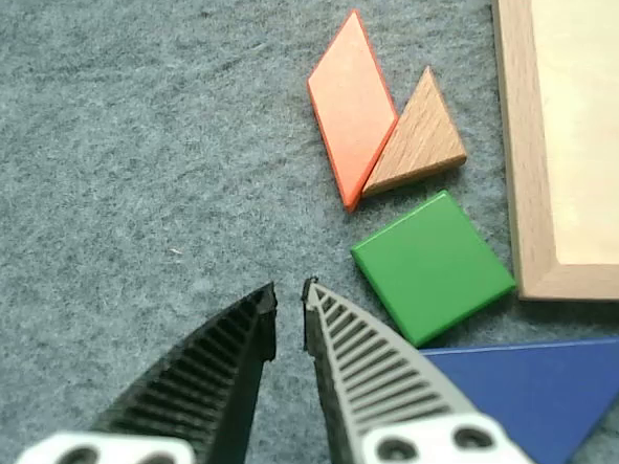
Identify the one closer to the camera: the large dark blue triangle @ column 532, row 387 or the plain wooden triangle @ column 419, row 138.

Of the large dark blue triangle @ column 532, row 387 and the plain wooden triangle @ column 419, row 138, the shallower in depth is the large dark blue triangle.

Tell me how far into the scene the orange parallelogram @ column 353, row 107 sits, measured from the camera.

Measured from the camera, the orange parallelogram @ column 353, row 107 is 157 mm away.

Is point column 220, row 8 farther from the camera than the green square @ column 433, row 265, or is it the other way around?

Measured from the camera, the farther of point column 220, row 8 and the green square @ column 433, row 265 is point column 220, row 8.

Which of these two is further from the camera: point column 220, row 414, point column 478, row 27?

Of point column 220, row 414 and point column 478, row 27, the one sitting further away is point column 478, row 27.

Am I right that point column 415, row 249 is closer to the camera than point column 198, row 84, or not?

Yes.

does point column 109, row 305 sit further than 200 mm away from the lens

No.

